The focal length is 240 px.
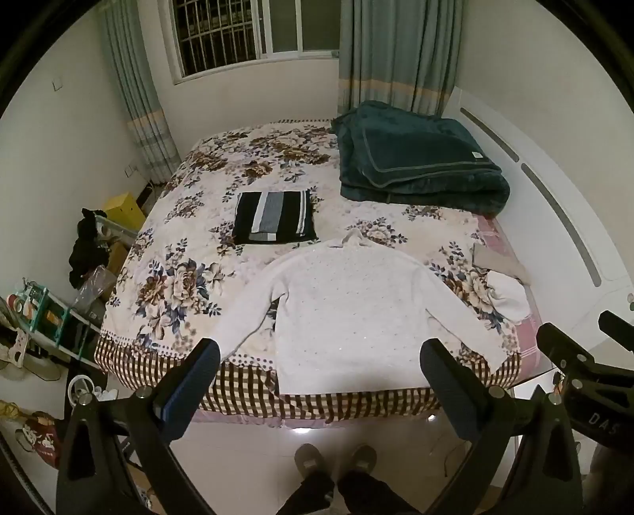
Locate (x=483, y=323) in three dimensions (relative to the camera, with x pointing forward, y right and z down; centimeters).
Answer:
(69.3, 57.9, 19.3)

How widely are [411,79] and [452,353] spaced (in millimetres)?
1775

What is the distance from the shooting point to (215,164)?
1241mm

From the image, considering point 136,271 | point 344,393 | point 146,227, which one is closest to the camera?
point 344,393

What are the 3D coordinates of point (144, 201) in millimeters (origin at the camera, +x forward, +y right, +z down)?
(1871, -1710, -653)

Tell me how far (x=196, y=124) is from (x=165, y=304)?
1.70 meters

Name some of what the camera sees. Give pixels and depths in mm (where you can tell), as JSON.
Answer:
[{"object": "white knit sweater", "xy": [356, 313], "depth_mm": 728}, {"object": "folded dark green blanket", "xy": [416, 159], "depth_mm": 874}, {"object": "white headboard", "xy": [574, 222]}, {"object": "bed", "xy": [190, 246], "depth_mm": 900}]

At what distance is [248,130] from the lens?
1.46 m

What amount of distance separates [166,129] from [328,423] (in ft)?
7.71

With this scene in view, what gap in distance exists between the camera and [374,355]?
649 millimetres

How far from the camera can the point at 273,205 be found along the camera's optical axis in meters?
0.90

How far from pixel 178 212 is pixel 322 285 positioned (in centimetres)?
80.6

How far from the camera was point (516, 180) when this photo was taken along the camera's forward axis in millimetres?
836

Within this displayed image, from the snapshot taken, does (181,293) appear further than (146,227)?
No

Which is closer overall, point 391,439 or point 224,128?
point 391,439

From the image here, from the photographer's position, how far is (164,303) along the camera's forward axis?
754 mm

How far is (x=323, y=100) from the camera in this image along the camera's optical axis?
1522 mm

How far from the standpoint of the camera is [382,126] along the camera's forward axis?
3.072 feet
